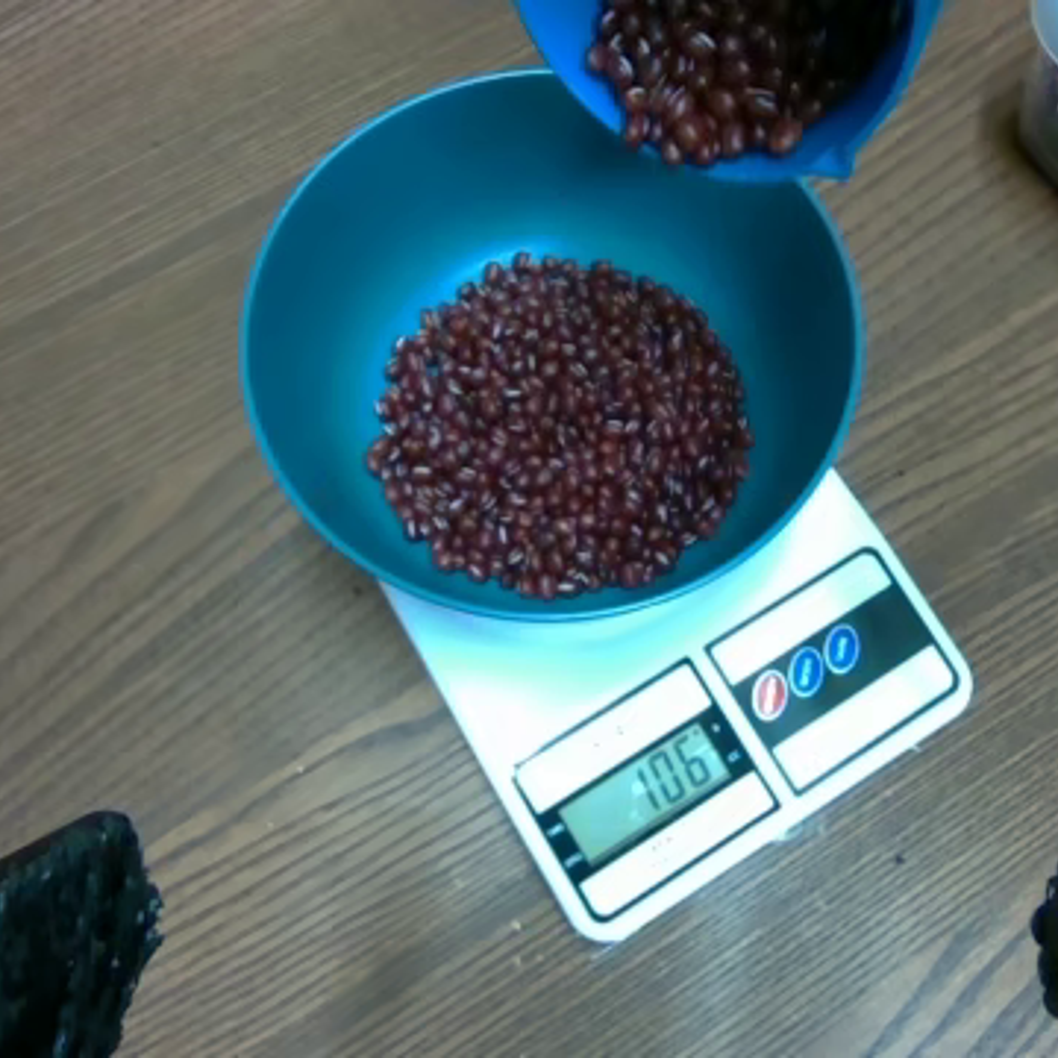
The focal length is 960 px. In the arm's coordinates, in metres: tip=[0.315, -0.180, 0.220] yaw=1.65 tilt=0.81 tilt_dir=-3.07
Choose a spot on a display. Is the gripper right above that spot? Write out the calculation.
Display: pixel (677, 774)
Where the gripper would land: (604, 879)
Error right in the picture: about 0.023 m
Error up in the picture: about 0.032 m
Picture right, in the arm's axes = (cos(yaw), sin(yaw)) = (cos(1.65), sin(1.65)) = (-0.079, 0.997)
Picture up, in the arm's axes = (-sin(yaw), cos(yaw)) = (-0.997, -0.079)
Move = error right * picture right + error up * picture up = 0.023 * (-0.079, 0.997) + 0.032 * (-0.997, -0.079) = (-0.034, 0.020) m
Goal = tip + move = (0.315, -0.180) + (-0.034, 0.020) = (0.281, -0.160) m
Length of the move = sqrt((-0.034)^2 + 0.020^2) = 0.039 m
Lined up (within 0.02 m)? 0.039 >= 0.02, so no
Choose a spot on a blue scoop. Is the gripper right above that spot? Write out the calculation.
Blue scoop: pixel (565, 42)
Where the gripper would land: (604, 879)
Error right in the picture: about -0.011 m
Error up in the picture: about 0.164 m
Picture right, in the arm's axes = (cos(yaw), sin(yaw)) = (cos(1.65), sin(1.65)) = (-0.079, 0.997)
Picture up, in the arm's axes = (-sin(yaw), cos(yaw)) = (-0.997, -0.079)
Move = error right * picture right + error up * picture up = -0.011 * (-0.079, 0.997) + 0.164 * (-0.997, -0.079) = (-0.163, -0.024) m
Goal = tip + move = (0.315, -0.180) + (-0.163, -0.024) = (0.152, -0.204) m
Length of the move = sqrt((-0.163)^2 + (-0.024)^2) = 0.165 m
Lined up (within 0.02 m)? 0.165 >= 0.02, so no
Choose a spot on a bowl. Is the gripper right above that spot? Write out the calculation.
Bowl: pixel (480, 174)
Where the gripper would land: (604, 879)
Error right in the picture: about -0.043 m
Error up in the picture: about 0.214 m
Picture right, in the arm's axes = (cos(yaw), sin(yaw)) = (cos(1.65), sin(1.65)) = (-0.079, 0.997)
Picture up, in the arm's axes = (-sin(yaw), cos(yaw)) = (-0.997, -0.079)
Move = error right * picture right + error up * picture up = -0.043 * (-0.079, 0.997) + 0.214 * (-0.997, -0.079) = (-0.210, -0.060) m
Goal = tip + move = (0.315, -0.180) + (-0.210, -0.060) = (0.105, -0.240) m
Length of the move = sqrt((-0.210)^2 + (-0.060)^2) = 0.218 m
Lined up (within 0.02 m)? 0.218 >= 0.02, so no
